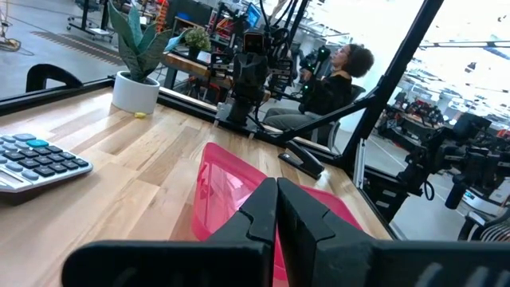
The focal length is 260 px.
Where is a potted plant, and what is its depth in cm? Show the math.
Location: (197, 36)
Endpoints: (187, 44), (209, 40)
Size in pixels = sqrt((209 - 187)^2 + (44 - 40)^2) = 22 px
Physical size: about 17.0 cm
Distance = focal length * physical size / size in pixels = 260 * 17.0 / 22 = 200.9 cm
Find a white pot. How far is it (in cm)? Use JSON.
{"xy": [135, 95], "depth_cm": 61.0}
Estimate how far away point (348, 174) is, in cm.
81.7
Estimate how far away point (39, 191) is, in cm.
30.8
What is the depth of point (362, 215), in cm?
58.3
